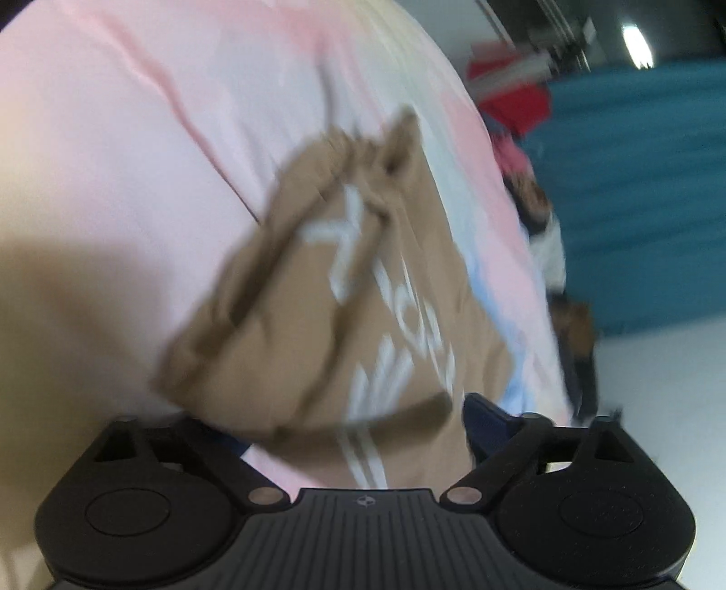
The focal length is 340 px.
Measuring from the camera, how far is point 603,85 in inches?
37.59

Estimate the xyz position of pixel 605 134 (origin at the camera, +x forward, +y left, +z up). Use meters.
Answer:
(1.118, -1.119, 0.853)

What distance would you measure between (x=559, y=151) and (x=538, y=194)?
0.35m

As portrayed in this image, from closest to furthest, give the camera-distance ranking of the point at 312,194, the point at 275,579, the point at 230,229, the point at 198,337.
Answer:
the point at 275,579, the point at 198,337, the point at 230,229, the point at 312,194

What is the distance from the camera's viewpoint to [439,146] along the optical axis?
35.8 cm

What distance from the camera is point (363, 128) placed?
234mm

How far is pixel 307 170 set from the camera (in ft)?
0.58

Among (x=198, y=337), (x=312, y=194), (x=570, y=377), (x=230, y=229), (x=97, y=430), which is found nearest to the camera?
(x=97, y=430)

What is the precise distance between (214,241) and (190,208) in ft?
0.06

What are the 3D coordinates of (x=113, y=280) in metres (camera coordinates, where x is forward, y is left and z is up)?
(0.093, 0.087, 0.012)

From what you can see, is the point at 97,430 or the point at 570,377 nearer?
the point at 97,430

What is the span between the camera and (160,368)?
10.4cm

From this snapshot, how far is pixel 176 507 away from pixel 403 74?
1.431 ft

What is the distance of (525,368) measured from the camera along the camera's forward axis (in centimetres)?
53.1

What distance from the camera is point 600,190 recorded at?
132.2 cm

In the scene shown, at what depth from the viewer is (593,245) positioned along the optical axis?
1.53 m

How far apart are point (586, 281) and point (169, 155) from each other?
2.08 metres

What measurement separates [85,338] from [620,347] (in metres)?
2.40

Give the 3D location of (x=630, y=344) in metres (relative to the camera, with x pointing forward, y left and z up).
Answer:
(1.685, -1.701, -0.174)

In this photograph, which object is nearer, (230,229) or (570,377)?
(230,229)

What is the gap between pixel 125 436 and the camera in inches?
2.80

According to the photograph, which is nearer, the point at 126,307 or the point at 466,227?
the point at 126,307

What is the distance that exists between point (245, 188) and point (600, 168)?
176.5 centimetres
